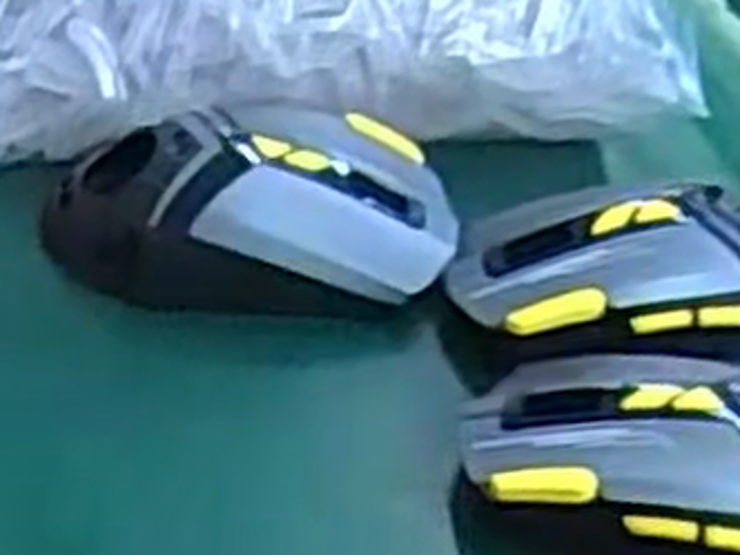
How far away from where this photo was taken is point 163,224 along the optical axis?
1.525 feet

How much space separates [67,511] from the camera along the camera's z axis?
42.4cm

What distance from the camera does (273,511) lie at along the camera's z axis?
421 millimetres

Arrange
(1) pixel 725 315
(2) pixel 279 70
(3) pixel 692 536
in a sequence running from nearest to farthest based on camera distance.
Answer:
(3) pixel 692 536, (1) pixel 725 315, (2) pixel 279 70

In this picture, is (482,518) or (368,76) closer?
(482,518)

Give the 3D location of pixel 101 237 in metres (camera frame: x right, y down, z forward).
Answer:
(-0.077, -0.011, 0.473)

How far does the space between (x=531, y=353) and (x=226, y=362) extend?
84 millimetres

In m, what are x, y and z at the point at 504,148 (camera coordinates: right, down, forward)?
(0.044, -0.042, 0.545)

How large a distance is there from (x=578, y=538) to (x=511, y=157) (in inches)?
7.04

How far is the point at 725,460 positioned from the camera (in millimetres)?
397

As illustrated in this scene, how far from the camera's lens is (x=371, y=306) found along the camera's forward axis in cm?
47.2

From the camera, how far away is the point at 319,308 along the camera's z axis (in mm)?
472

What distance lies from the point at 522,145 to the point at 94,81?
0.464 feet

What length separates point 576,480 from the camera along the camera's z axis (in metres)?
0.398

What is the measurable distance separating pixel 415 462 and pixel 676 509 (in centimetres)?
7.0

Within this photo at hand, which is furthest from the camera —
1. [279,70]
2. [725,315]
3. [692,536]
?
[279,70]

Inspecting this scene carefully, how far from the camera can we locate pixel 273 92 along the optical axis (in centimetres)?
50.3

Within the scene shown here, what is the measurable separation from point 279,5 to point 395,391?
12.9 cm

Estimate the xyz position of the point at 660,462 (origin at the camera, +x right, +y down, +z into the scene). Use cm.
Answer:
(6.8, 4.3, 39.9)

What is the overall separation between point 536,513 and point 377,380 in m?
0.070

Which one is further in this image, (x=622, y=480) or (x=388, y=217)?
(x=388, y=217)

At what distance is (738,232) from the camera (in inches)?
18.29

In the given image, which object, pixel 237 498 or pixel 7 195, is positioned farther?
pixel 7 195
